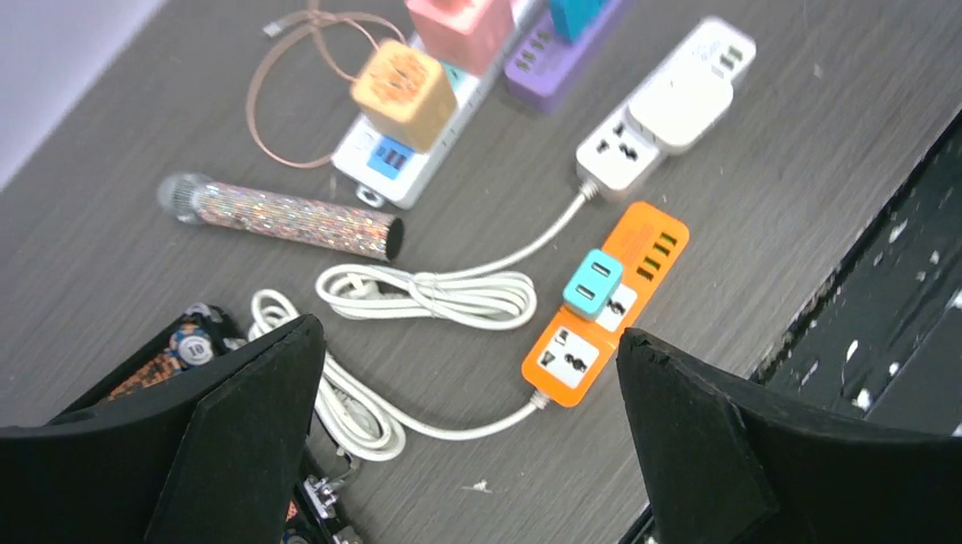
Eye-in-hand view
Two claims: the white power strip located at (391, 170) is to the left of the purple strip located at (542, 67), or the white power strip located at (391, 170) is to the right of the purple strip located at (542, 67), from the camera's view. Which direction appears in the false claim: left or right?
(a) right (b) left
Answer: (a)
Trimming a strip off just one side edge, which side, right or left, would you crop to cut out the purple strip located at (542, 67) but keep the white power strip located at (391, 170)?
(a) left (b) right
Answer: (b)
